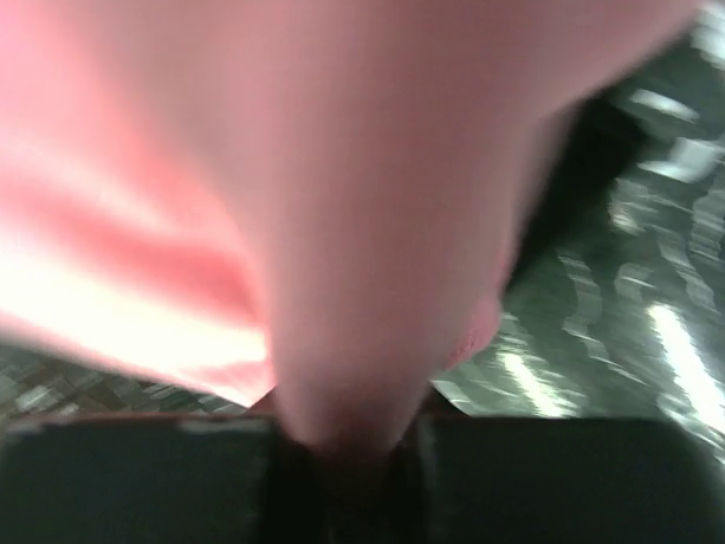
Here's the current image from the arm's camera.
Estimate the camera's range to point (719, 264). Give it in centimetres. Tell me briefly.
It's 16.3 cm away.
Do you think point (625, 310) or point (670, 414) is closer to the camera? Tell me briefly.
It's point (625, 310).
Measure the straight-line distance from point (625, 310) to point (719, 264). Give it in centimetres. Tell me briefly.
About 3.6 cm apart.
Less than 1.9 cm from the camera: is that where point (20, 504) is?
No
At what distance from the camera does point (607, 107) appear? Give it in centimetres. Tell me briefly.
Its depth is about 14.0 cm.
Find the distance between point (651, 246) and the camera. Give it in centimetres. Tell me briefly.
It's about 16.5 cm away.
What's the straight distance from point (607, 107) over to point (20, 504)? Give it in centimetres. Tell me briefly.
About 16.1 cm.
